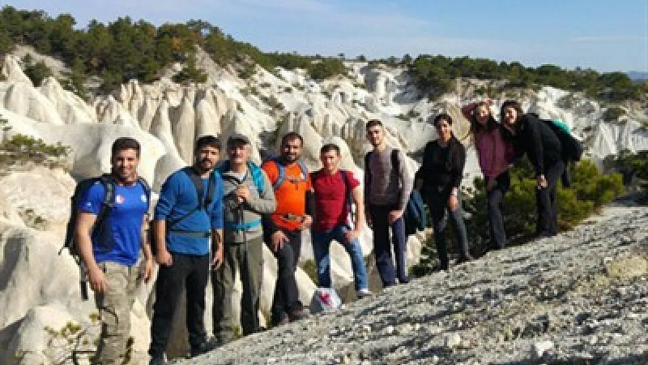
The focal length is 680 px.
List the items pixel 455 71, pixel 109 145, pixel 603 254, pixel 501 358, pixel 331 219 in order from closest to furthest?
1. pixel 501 358
2. pixel 603 254
3. pixel 331 219
4. pixel 109 145
5. pixel 455 71

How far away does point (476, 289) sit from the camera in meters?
5.97

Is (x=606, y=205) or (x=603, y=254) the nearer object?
(x=603, y=254)

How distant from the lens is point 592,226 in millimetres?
10547

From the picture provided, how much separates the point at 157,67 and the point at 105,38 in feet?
15.7

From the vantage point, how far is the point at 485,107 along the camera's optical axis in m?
8.31

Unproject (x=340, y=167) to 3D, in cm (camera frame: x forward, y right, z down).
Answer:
(2891, 68, -64)

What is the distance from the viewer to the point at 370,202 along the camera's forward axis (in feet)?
26.8

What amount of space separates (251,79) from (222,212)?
145 feet

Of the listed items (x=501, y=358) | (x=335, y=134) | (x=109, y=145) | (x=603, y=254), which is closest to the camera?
(x=501, y=358)

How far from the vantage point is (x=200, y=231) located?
647cm

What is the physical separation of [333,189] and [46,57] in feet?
138

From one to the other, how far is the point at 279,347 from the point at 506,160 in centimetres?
405

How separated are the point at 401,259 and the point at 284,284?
164 cm

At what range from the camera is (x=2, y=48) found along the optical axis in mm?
42281

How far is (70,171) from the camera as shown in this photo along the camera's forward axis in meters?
21.8

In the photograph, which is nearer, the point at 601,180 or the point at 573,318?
the point at 573,318

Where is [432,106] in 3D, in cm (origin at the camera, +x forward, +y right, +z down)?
(5375, 851, -597)

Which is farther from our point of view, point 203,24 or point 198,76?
point 203,24

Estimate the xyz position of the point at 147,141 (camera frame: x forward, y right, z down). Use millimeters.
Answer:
(24375, -6296, -1478)

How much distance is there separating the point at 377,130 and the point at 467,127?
1403 inches

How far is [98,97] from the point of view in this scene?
134ft

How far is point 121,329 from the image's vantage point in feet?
19.6
